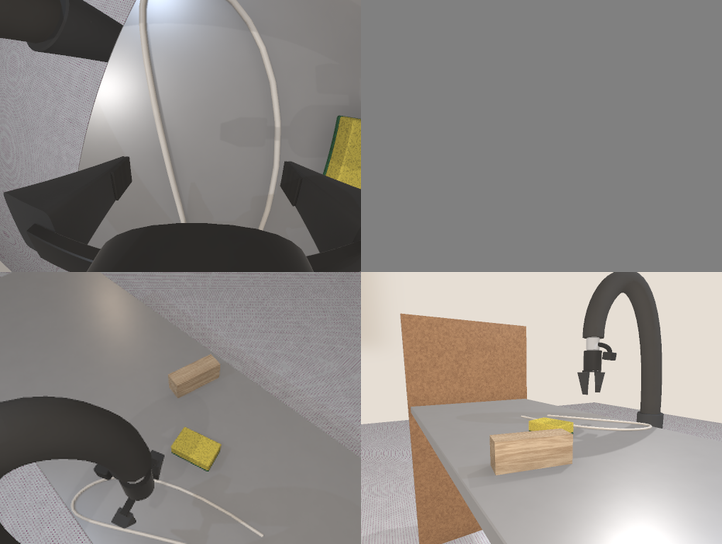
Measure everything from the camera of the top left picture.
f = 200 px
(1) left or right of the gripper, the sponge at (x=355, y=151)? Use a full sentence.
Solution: In this image, the sponge at (x=355, y=151) sits on the gripper's right.
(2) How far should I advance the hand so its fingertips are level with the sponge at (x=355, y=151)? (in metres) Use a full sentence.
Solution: The forward offset of the sponge at (x=355, y=151) from the gripper's fingertips along the gripper's axis is 0.066 m.
